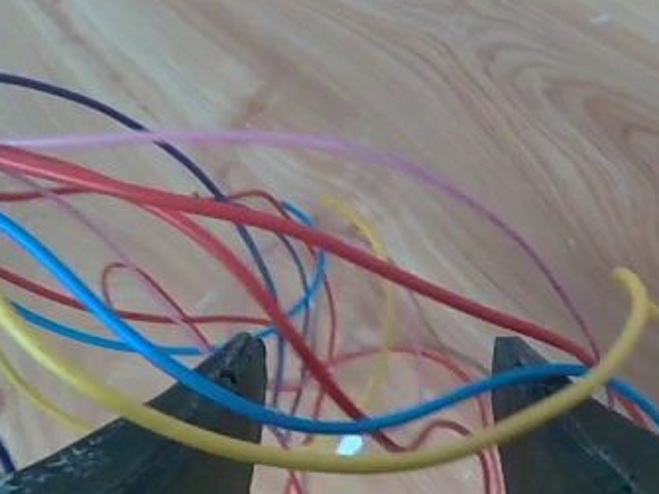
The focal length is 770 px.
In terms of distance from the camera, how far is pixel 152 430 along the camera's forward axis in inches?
3.79

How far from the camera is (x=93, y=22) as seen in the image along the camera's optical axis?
458mm

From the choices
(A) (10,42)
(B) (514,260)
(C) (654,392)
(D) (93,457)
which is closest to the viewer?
(D) (93,457)

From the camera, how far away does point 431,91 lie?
322 millimetres

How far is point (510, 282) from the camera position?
0.26m

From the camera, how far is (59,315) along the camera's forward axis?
0.35m

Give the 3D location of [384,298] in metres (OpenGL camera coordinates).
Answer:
(0.021, -0.019, -0.282)

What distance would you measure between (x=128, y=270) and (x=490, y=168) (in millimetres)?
166

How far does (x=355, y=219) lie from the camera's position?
0.30 meters

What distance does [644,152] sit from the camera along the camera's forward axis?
265mm

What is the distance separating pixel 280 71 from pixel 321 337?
0.14 m

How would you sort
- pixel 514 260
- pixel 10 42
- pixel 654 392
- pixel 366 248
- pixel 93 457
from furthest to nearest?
pixel 10 42
pixel 366 248
pixel 514 260
pixel 654 392
pixel 93 457

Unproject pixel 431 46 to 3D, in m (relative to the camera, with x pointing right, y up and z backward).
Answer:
(0.045, 0.088, -0.334)

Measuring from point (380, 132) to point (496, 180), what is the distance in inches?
2.35

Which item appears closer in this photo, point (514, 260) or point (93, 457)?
point (93, 457)

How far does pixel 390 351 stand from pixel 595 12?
0.16 metres

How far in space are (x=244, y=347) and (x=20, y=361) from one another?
250 millimetres

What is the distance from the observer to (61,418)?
321mm

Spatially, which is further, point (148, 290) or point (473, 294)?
point (148, 290)

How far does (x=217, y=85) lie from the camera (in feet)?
1.26

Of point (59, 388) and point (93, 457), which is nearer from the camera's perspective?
point (93, 457)

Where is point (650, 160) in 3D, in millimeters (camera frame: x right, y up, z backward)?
(113, 31, -263)

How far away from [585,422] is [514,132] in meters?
0.21
